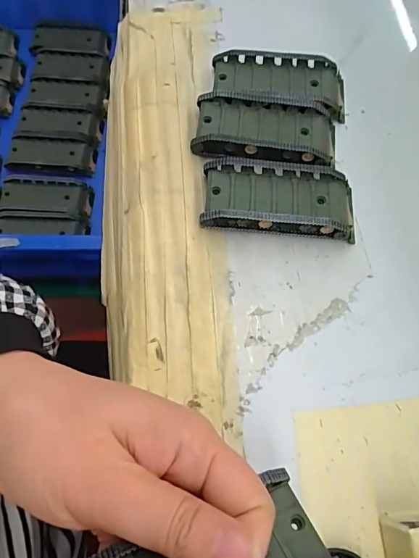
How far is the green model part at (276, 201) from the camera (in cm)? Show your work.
Edge pixels: (205, 191), (353, 207)
Physical size ≈ 9.4 cm
Size in pixels = √((353 - 205)² + (207 - 191)²) = 149 px
Focal length ≈ 420 px
Depth = focal length · physical size / size in pixels = 420 · 9.4 / 149 = 26.5 cm
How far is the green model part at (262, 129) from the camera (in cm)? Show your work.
Edge pixels: (197, 124), (335, 134)
Physical size ≈ 9.3 cm
Size in pixels = √((335 - 197)² + (134 - 124)²) = 138 px
Depth = focal length · physical size / size in pixels = 420 · 9.3 / 138 = 28.3 cm
